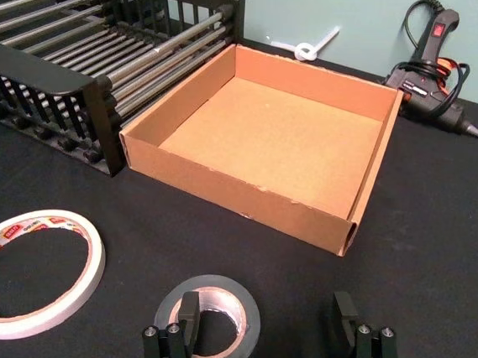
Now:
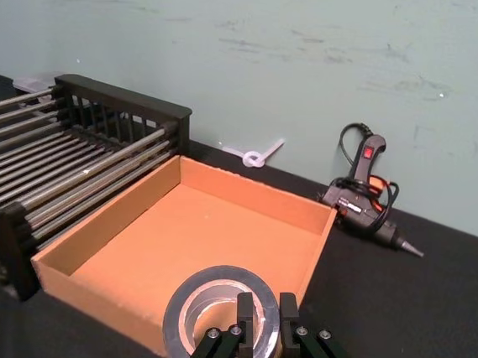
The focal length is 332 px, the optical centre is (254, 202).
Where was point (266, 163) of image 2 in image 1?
[319, 56]
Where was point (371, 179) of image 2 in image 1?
[439, 60]
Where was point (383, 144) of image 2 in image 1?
[456, 20]
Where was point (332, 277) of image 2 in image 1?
[397, 157]
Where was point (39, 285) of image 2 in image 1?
[125, 161]
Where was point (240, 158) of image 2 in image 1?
[291, 51]
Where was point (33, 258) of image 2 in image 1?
[121, 133]
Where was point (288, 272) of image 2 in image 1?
[355, 153]
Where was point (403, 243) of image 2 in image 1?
[469, 127]
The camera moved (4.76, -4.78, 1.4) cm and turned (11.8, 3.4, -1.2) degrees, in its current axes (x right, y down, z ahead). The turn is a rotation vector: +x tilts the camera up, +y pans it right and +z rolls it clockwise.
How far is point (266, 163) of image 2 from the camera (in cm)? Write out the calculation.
In image 1: (319, 56)
Lens distortion: small
Corrected for the turn = (319, 56) rotated by (-11.8, -3.4, 1.2) degrees = (297, 134)
Shift in x = 297 - 266 = 31 px
Pixels from centre = 297 - 254 = 43 px
Depth = (focal length * move right - pixels from centre * move ahead) / shift = (332 * 4.76 - 43 * 1.4) / 31 = (1580.32 - 60.2) / 31 = 1520.12 / 31 = 49.0 cm
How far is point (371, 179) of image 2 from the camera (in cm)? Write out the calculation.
In image 1: (439, 60)
Lens distortion: small
Corrected for the turn = (439, 60) rotated by (-11.8, -3.4, 1.2) degrees = (406, 141)
Shift in y = 141 - 179 = -38 px
Pixels from centre = 141 - 202 = -61 px
Depth = (focal length * move down - pixels from centre * move ahead) / shift = (332 * (-4.78) - (-61) * 1.4) / (-38) = (-1586.96 - (-85.4)) / (-38) = -1501.56 / (-38) = 39.5 cm
